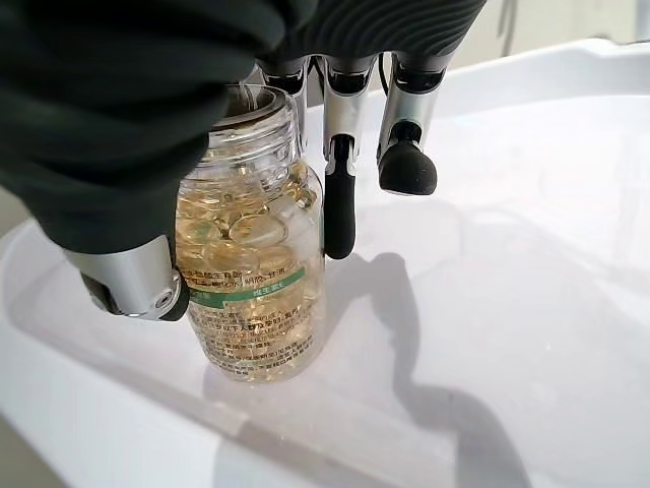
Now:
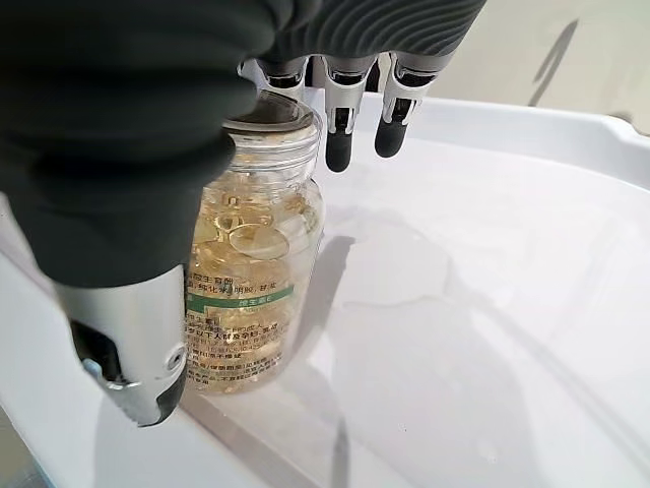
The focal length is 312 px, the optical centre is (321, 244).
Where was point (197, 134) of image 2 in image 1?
on the gripper
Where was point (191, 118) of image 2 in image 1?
on the gripper
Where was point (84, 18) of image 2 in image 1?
on the gripper
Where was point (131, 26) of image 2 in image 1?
on the gripper
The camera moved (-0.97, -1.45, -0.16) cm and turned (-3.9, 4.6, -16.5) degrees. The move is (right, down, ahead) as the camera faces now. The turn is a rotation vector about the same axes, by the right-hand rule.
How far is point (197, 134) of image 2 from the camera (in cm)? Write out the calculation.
Match in image 1: it moves with the camera, so can't triangulate
Depth ≈ 4.9 cm
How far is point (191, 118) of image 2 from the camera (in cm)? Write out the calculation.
Match in image 1: it moves with the camera, so can't triangulate
Depth ≈ 4.6 cm
